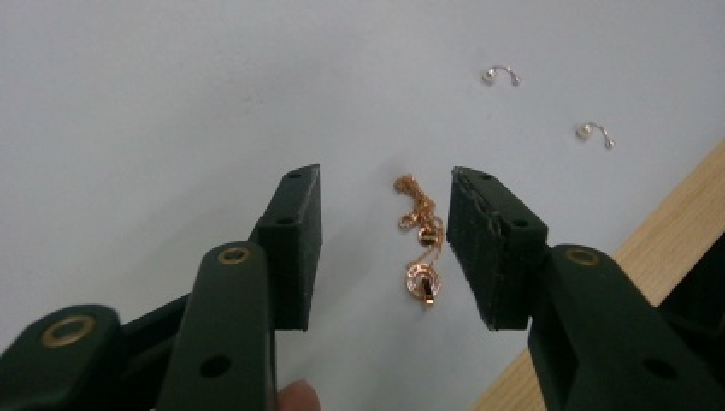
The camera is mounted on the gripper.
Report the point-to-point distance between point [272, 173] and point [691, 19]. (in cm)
21.4 cm
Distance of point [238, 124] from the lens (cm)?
14.8 cm
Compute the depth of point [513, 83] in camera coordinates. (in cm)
16.2 cm
